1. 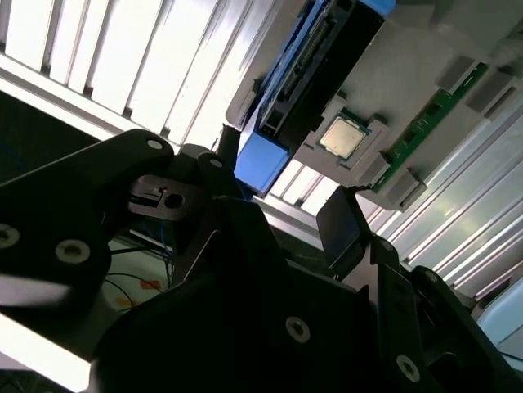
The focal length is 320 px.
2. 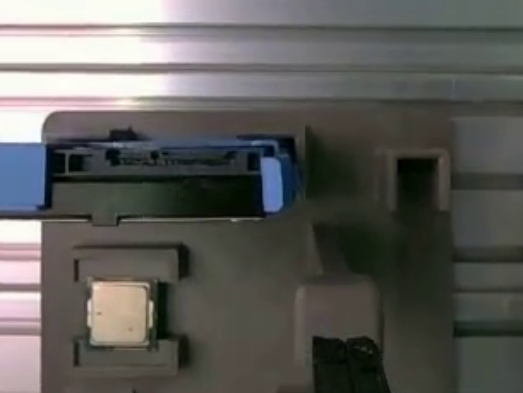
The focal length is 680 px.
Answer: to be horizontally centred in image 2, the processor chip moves right.
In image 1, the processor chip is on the right.
